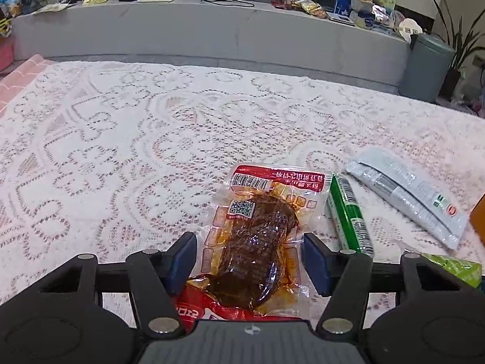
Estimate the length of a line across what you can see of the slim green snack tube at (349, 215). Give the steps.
True size: about 2.1 cm
Endpoints: (334, 221), (361, 212)
Size in pixels = sqrt((361 - 334)^2 + (221 - 212)^2) = 28 px
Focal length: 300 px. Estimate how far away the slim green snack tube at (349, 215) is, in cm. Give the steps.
Depth = focal length * true size / size in pixels = 300 * 2.1 / 28 = 22.5 cm
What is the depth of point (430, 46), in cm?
124.7
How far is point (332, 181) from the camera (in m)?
0.237
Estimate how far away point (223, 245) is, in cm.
15.0
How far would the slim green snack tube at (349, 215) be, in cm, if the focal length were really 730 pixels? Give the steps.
Depth = focal length * true size / size in pixels = 730 * 2.1 / 28 = 54.8 cm
